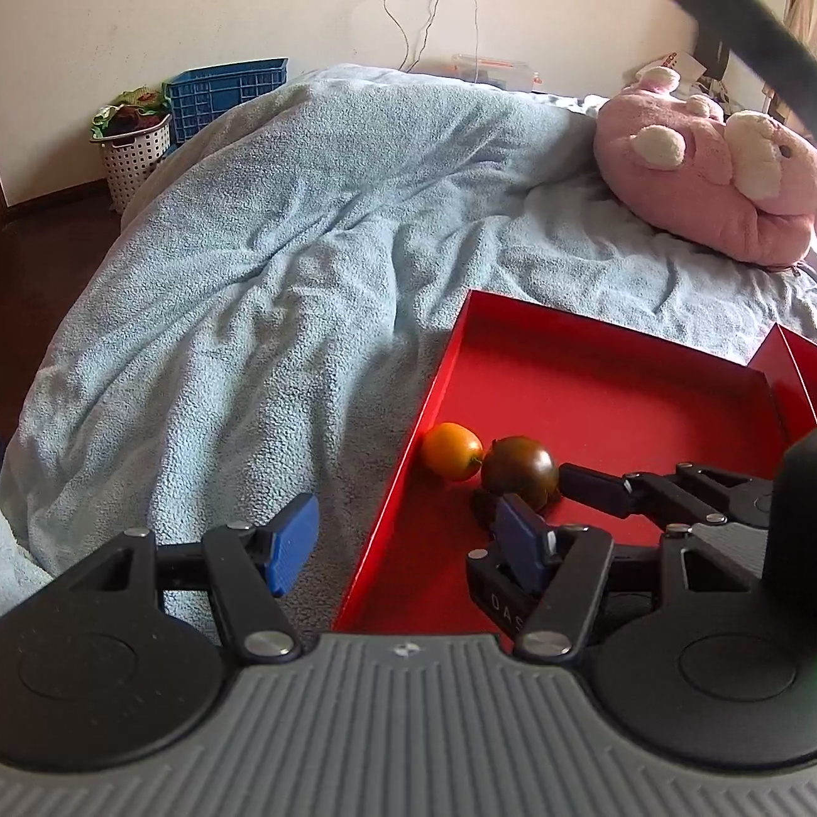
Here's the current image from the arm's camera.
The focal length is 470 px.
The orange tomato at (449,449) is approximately 0.033m in width.
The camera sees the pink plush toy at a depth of 0.459m.
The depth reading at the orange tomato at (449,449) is 0.236m.
